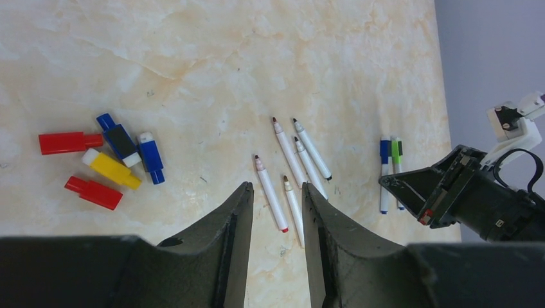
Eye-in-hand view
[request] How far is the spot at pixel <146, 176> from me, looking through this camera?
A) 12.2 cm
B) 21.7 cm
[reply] B
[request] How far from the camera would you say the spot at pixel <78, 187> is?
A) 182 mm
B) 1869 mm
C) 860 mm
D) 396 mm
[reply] A
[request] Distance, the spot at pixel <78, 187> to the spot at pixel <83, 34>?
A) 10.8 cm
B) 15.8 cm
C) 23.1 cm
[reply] A
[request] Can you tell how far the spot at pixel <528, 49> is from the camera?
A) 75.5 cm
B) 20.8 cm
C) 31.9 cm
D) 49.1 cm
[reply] D
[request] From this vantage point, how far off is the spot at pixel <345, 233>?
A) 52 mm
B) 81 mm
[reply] B
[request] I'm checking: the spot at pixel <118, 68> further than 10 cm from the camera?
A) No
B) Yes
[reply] B
